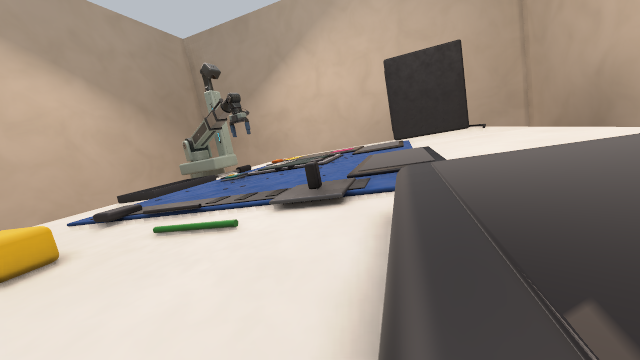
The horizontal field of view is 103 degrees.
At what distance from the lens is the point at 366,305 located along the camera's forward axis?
16.4 centimetres

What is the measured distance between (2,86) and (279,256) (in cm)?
328.9

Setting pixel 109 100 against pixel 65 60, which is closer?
pixel 65 60

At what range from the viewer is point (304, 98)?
3.648 meters

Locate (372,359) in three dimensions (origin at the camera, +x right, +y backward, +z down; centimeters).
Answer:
(2.5, -12.4, 8.7)

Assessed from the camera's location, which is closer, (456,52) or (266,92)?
(456,52)

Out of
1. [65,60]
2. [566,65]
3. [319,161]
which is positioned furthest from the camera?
[65,60]

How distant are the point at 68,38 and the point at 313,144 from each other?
2.852m

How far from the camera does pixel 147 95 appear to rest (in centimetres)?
334.3

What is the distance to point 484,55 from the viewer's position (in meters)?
2.931

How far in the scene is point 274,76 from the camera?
3.716 meters

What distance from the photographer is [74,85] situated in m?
2.597

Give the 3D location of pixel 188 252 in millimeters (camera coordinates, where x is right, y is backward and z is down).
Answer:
(-167, -326, 92)

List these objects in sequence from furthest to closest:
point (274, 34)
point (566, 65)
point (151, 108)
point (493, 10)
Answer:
1. point (274, 34)
2. point (151, 108)
3. point (493, 10)
4. point (566, 65)

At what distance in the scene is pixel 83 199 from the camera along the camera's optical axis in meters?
2.548

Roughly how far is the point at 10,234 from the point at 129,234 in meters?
0.152

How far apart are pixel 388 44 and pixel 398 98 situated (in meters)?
1.587

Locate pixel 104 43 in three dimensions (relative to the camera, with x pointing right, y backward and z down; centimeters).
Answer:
(-244.8, -292.1, -155.1)

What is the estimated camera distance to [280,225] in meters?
0.368

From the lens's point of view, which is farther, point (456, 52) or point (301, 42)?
point (301, 42)

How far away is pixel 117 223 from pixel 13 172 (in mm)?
2516

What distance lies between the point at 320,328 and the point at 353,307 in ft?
0.084

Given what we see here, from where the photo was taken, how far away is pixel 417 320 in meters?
0.065
